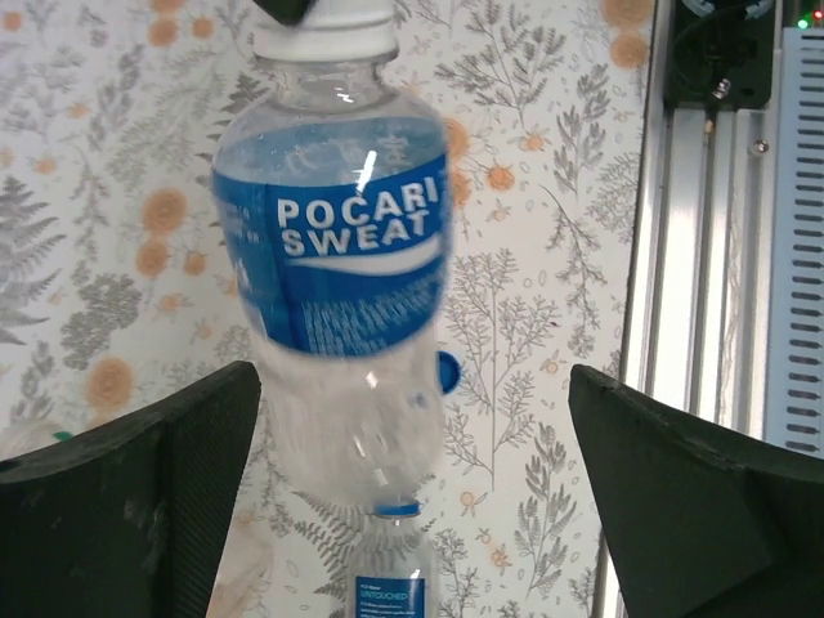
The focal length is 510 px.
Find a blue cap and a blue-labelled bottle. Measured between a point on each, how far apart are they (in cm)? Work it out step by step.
Blue cap: at (447, 363), depth ≈ 35.7 cm
Blue-labelled bottle: at (393, 563), depth ≈ 32.0 cm
Offset across the image ≈ 12.9 cm
Depth offset = 35.7 - 32.0 = 3.7 cm
Total distance = √(offset across the image² + depth offset²) = √(12.9² + 3.7²) = 13.4 cm
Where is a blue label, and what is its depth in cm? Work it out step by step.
Location: (381, 598)
Opposite edges: (355, 597), (424, 597)
Size in pixels = 424 - 355 = 69 px
Real size ≈ 3.9 cm
Depth = focal length · real size / size in pixels = 510 · 3.9 / 69 = 28.8 cm
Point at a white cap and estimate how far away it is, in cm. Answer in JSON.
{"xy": [341, 31], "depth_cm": 19.9}
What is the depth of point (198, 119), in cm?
43.3
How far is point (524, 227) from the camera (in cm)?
37.4
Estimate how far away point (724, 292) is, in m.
0.345
